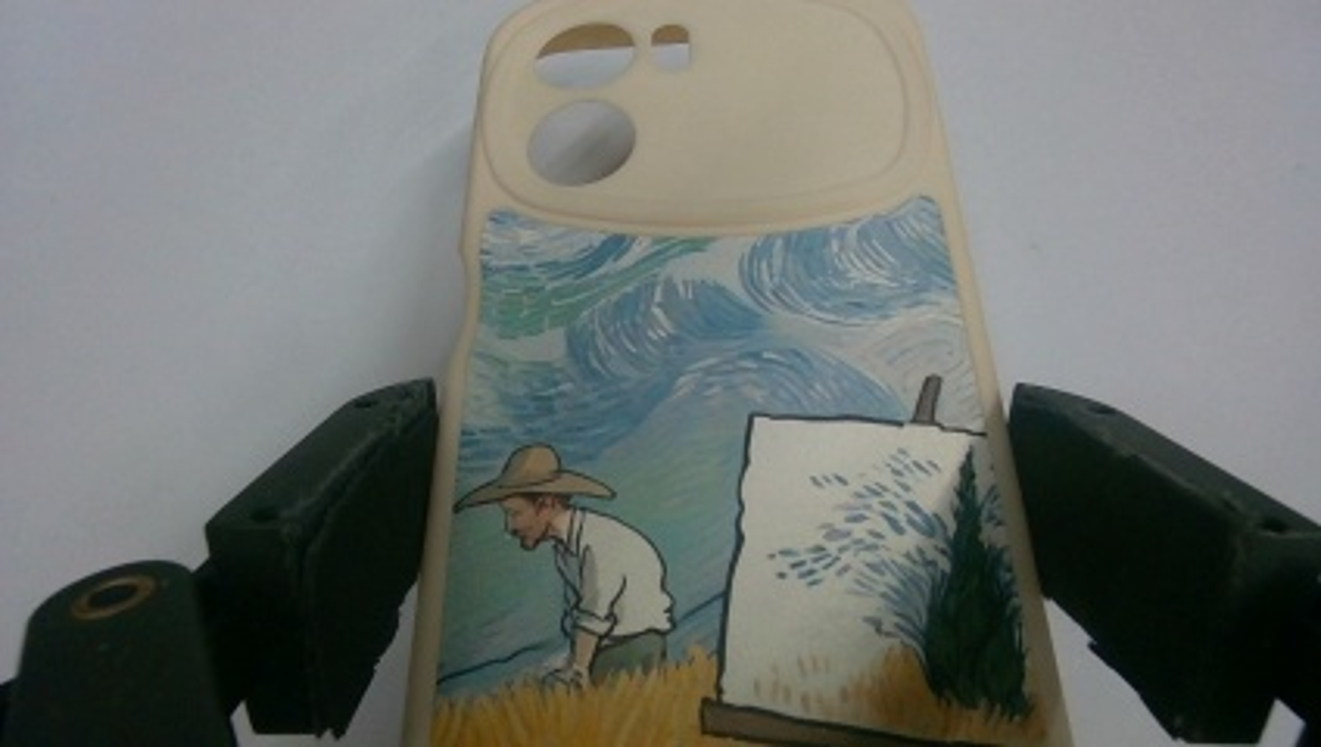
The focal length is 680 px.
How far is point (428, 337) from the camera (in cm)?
13.8
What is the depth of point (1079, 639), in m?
0.11
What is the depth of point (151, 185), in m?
0.15
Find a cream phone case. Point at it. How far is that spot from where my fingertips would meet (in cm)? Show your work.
Where the fingertips would meet: at (722, 412), depth ≈ 11.2 cm
Cream phone case: at (730, 552), depth ≈ 7.6 cm
Ahead = object depth - fingertip depth = 7.6 - 11.2 = -3.6 cm
Right of the fingertips ≈ -0.2 cm
Down from the fingertips ≈ 1.4 cm
Total distance = sqrt(ahead^2 + right^2 + down^2) = sqrt((-3.6)^2 + (-0.2)^2 + 1.4^2) = 3.9 cm
